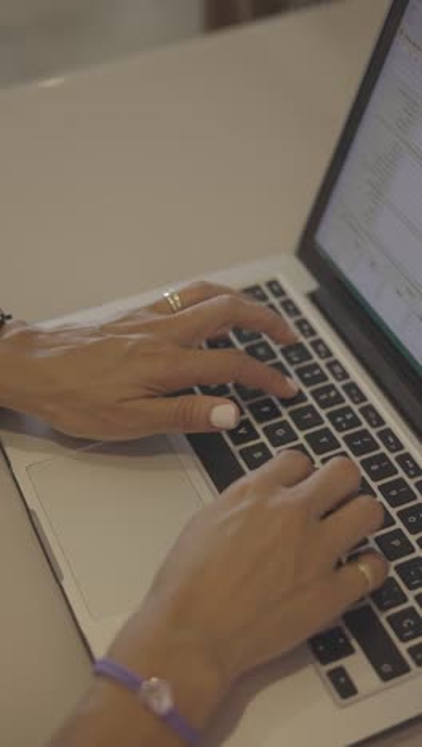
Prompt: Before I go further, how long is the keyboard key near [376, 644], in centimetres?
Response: ~3.9 centimetres

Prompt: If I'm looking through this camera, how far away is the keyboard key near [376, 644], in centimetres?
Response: ~64.3 centimetres

